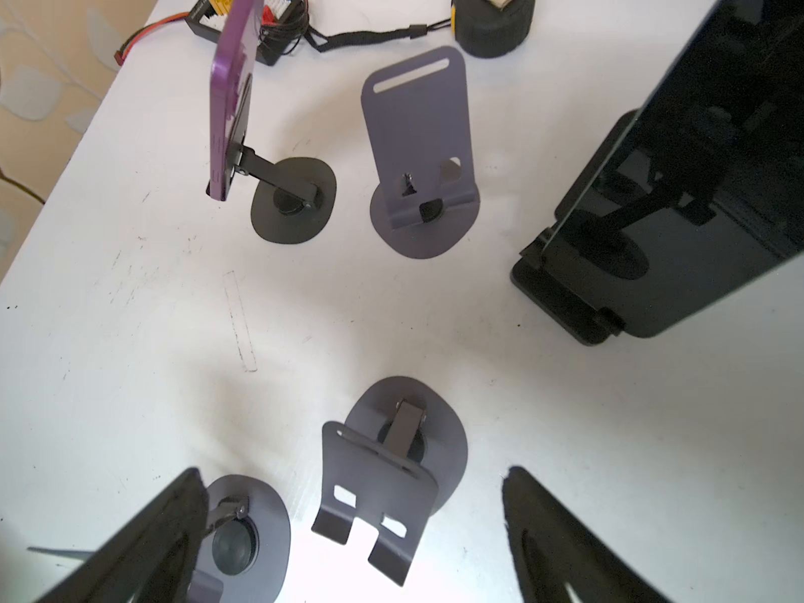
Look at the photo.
To put the tape measure where the magenta phone is, should it go right or left in the photo?
1: right 2: left
=> 2
In the photo, is the magenta phone right or left of the grey stand at pixel (416, 114)?
1: right 2: left
=> 2
If the tape measure were pushed to the magenta phone, would it move closer to the viewer or farther from the viewer?
1: closer 2: farther
=> 1
relative to the grey stand at pixel (416, 114), is the tape measure down or up in the photo
1: down 2: up
=> 2
To steer the gripper toward the magenta phone, which vertical direction in the image is correct?
1: up 2: down
=> 1
